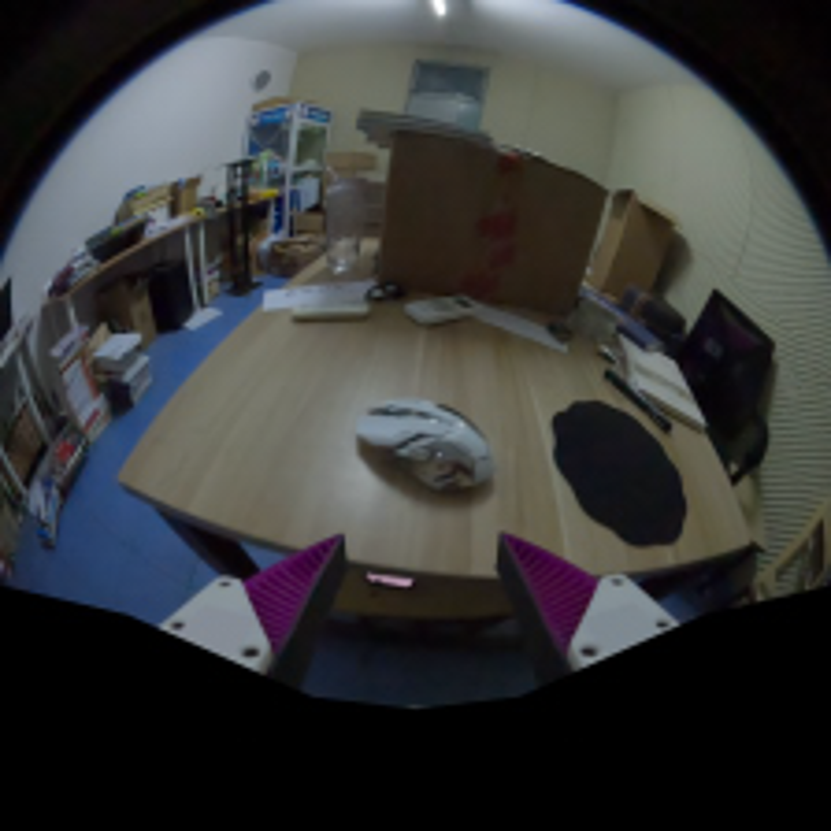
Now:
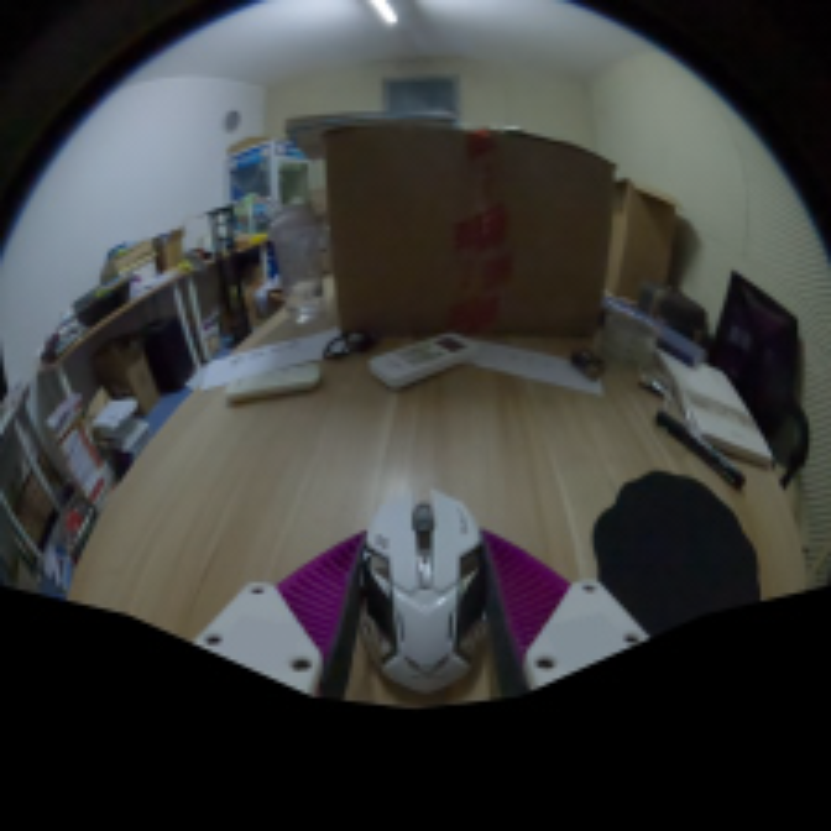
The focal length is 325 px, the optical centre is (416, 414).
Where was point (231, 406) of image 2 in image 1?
[297, 323]
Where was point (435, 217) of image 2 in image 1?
[465, 210]
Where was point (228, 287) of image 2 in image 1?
[235, 236]
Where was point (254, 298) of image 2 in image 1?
[256, 249]
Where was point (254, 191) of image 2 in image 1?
[271, 147]
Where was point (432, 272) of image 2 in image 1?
[455, 250]
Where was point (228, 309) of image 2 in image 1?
[232, 257]
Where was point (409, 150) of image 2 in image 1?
[455, 158]
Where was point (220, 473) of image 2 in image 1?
[300, 363]
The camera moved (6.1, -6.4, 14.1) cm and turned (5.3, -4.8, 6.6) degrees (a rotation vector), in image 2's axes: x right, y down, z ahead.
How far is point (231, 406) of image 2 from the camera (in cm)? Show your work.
Match in image 1: (297, 323)
Lens distortion: too large to triangulate
Depth by eye ≈ 33.4 cm
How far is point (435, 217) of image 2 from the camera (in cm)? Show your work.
Match in image 1: (465, 210)
Lens distortion: too large to triangulate
Depth by eye ≈ 35.4 cm
